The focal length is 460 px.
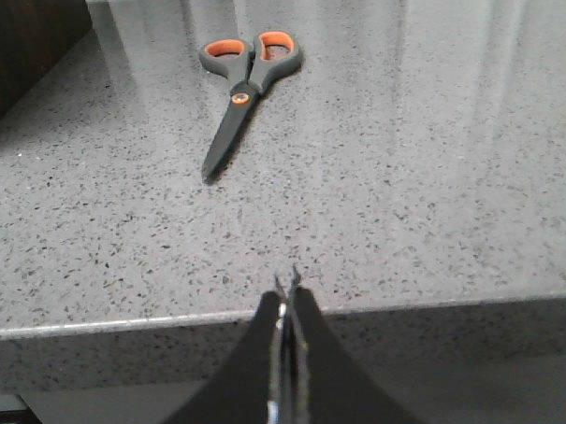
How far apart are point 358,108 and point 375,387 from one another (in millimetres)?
230

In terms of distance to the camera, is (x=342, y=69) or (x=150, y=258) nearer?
(x=150, y=258)

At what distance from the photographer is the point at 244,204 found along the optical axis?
0.22 meters

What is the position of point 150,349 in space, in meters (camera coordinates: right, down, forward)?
(-0.049, 0.051, 0.173)

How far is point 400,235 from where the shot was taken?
19.3cm

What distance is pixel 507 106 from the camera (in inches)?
10.66

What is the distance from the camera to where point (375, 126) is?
0.26m

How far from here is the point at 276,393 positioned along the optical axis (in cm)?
7.2

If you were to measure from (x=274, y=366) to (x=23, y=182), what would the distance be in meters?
0.22

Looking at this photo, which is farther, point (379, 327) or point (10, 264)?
point (10, 264)

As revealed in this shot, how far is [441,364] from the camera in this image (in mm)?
181

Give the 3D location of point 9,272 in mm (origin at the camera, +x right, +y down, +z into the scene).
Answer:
(-113, 25, 194)

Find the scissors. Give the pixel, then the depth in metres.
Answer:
[244, 88], 0.299 metres

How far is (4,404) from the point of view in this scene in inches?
7.77

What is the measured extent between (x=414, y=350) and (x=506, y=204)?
0.258 feet

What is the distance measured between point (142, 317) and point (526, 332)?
0.14 metres

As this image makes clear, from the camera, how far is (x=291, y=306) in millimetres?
103

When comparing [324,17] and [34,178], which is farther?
[324,17]
